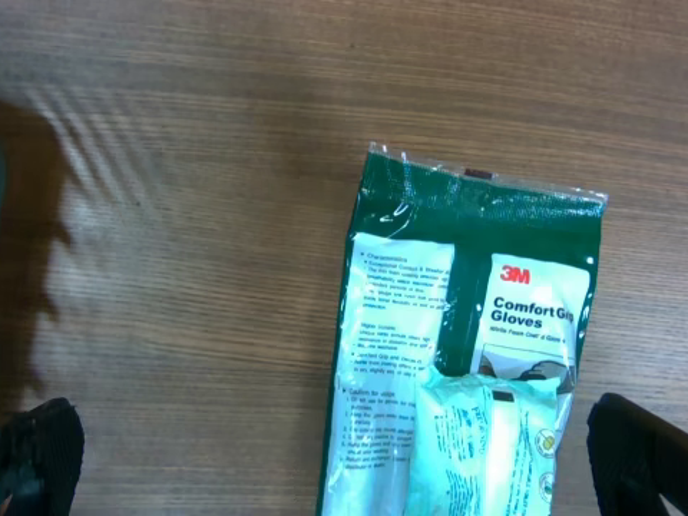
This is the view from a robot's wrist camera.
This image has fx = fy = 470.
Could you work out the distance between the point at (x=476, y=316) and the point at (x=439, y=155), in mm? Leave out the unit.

89

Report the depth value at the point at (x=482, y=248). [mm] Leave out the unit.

235

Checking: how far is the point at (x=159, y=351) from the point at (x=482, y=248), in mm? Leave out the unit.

171

